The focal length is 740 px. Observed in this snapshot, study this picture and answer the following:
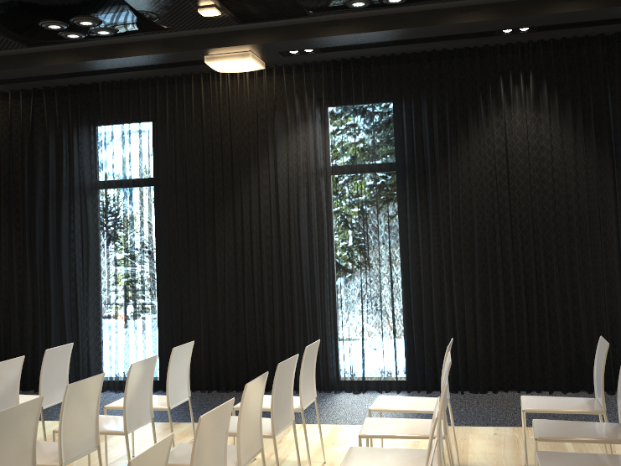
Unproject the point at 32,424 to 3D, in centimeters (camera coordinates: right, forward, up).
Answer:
(-135, 364, -92)

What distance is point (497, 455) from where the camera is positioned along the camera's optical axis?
17.6 ft

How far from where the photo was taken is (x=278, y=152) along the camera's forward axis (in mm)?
7833

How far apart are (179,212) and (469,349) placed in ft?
11.0

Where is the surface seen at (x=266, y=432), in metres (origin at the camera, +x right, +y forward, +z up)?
(-0.26, 4.41, -1.17)

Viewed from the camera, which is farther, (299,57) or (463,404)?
(299,57)

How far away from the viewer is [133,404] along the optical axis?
15.5 feet

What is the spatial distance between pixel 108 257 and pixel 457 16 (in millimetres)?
4497

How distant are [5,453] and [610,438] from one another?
9.95 feet

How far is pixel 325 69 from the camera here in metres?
7.75

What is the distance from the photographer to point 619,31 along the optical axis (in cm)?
722

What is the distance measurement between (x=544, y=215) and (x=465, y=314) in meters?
1.25

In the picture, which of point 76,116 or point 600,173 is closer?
point 600,173

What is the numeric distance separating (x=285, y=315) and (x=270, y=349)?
15.5 inches

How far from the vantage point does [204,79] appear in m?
8.06

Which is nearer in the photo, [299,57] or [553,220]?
[553,220]

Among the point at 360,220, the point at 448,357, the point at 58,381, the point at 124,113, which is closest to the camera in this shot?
the point at 448,357

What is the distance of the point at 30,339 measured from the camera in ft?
27.9

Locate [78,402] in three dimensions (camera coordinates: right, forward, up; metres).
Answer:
(-1.26, 4.10, -0.92)

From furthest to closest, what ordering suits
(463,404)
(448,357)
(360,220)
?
(360,220) > (463,404) > (448,357)

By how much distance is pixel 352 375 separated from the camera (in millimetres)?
7612

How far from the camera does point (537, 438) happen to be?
4.05m

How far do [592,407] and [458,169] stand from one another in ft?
10.9
